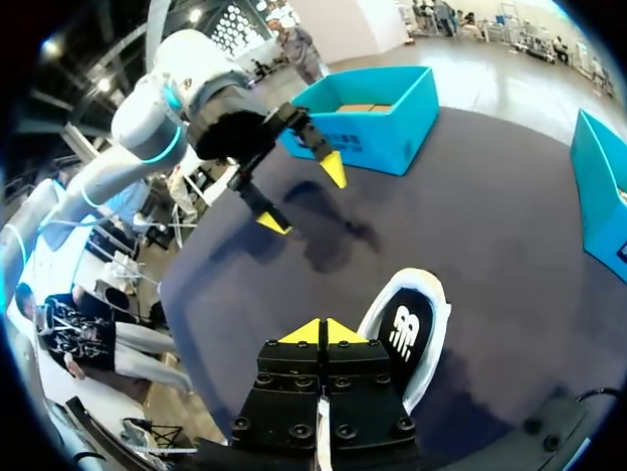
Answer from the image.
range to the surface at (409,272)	18.0 centimetres
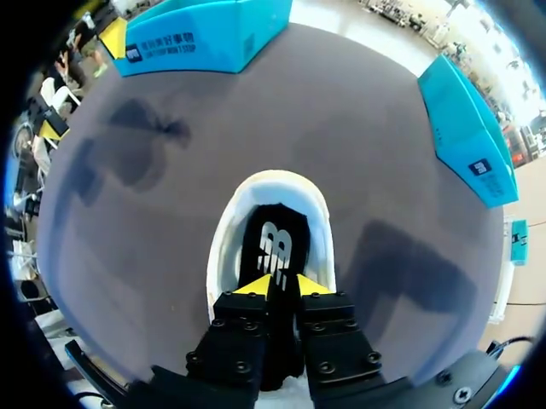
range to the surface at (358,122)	24.2 centimetres
